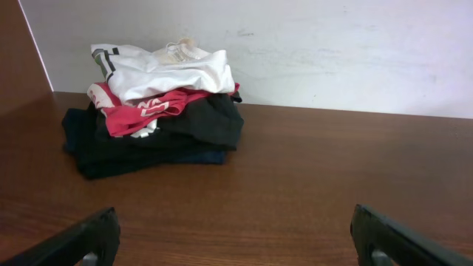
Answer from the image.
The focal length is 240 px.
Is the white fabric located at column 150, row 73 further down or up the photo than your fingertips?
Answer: up
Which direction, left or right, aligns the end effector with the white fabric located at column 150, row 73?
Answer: left
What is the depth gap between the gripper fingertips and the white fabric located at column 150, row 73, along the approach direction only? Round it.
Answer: 31 centimeters
